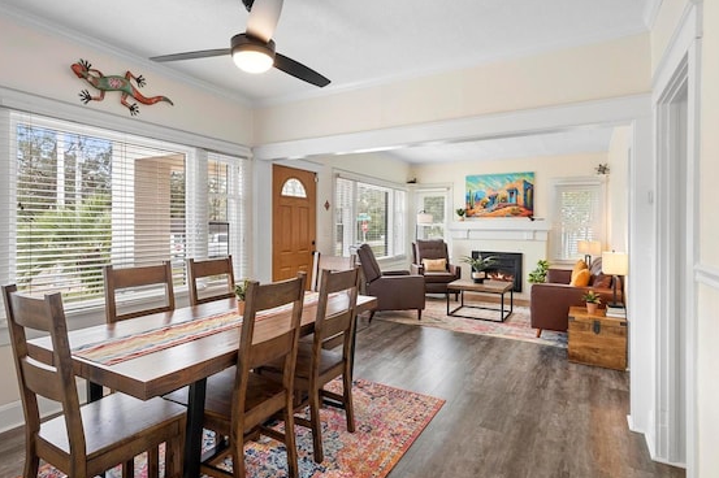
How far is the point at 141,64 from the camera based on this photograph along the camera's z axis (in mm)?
3480

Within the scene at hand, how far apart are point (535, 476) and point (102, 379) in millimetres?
2119

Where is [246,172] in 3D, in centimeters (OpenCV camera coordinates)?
(-120, -71, 461)

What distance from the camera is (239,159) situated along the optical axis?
4556 mm

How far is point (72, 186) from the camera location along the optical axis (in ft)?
10.2

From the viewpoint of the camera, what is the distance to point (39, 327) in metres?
1.53

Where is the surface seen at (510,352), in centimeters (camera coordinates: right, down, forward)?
(148, 112, 435)

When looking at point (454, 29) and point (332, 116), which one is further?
point (332, 116)

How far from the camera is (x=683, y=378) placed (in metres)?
2.44

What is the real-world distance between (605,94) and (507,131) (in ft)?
2.19

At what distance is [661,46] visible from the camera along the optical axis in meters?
2.51

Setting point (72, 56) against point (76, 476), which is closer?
point (76, 476)

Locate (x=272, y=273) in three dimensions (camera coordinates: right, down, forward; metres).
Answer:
(-0.99, 0.39, 4.91)

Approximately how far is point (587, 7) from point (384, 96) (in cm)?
167

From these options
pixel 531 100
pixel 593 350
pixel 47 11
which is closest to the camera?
pixel 47 11

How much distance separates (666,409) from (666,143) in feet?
4.87

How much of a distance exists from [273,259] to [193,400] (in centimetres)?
319

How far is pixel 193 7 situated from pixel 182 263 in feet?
7.03

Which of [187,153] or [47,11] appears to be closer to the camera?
[47,11]

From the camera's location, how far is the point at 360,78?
152 inches

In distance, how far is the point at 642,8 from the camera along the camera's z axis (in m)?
2.72

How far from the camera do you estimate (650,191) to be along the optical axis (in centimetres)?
274

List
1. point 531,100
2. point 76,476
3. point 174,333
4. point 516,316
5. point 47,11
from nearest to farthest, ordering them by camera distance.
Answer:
1. point 76,476
2. point 174,333
3. point 47,11
4. point 531,100
5. point 516,316
